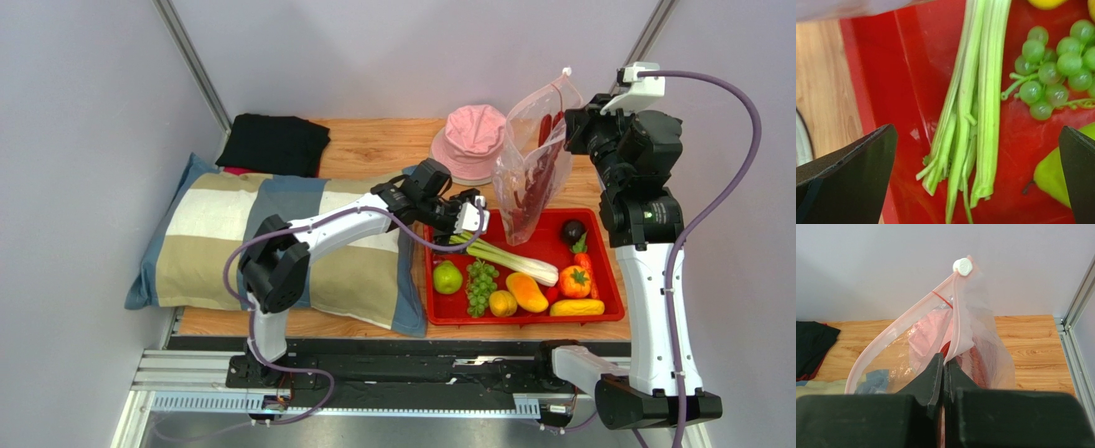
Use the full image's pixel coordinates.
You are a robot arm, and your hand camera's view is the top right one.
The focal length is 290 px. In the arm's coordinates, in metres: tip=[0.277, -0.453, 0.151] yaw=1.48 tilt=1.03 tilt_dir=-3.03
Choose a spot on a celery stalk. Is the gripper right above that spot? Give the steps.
Celery stalk: pixel (985, 70)
Where the gripper would land: (1023, 136)
Offset right in the image ≈ -0.026 m
Offset up in the image ≈ 0.058 m
Image right, in the arm's axes = (cos(yaw), sin(yaw)) = (cos(1.48), sin(1.48)) = (0.091, 0.996)
Image up, in the arm's axes = (-sin(yaw), cos(yaw)) = (-0.996, 0.091)
Move = offset right × image right + offset up × image up = -0.026 × (0.091, 0.996) + 0.058 × (-0.996, 0.091) = (-0.060, -0.021) m
Goal = tip + move = (0.277, -0.453) + (-0.060, -0.021) = (0.217, -0.474) m
Length of the move = √((-0.060)² + (-0.021)²) = 0.064 m
Lined up (within 0.02 m)? 0.064 ≥ 0.02, so no
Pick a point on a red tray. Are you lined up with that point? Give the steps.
Red tray: pixel (884, 70)
Where the gripper would land: (1023, 136)
Offset right in the image ≈ -0.120 m
Offset up in the image ≈ 0.060 m
Image right, in the arm's axes = (cos(yaw), sin(yaw)) = (cos(1.48), sin(1.48)) = (0.091, 0.996)
Image up, in the arm's axes = (-sin(yaw), cos(yaw)) = (-0.996, 0.091)
Move = offset right × image right + offset up × image up = -0.120 × (0.091, 0.996) + 0.060 × (-0.996, 0.091) = (-0.071, -0.114) m
Goal = tip + move = (0.277, -0.453) + (-0.071, -0.114) = (0.206, -0.567) m
Length of the move = √((-0.071)² + (-0.114)²) = 0.134 m
Lined up (within 0.02 m)? 0.134 ≥ 0.02, so no
